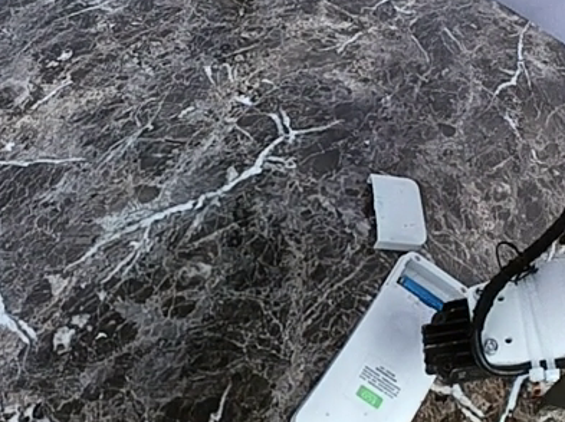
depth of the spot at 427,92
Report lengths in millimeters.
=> 420 mm
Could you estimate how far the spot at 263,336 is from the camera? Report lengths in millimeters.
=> 276 mm
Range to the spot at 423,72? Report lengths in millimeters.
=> 437 mm
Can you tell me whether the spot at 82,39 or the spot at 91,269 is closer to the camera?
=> the spot at 91,269
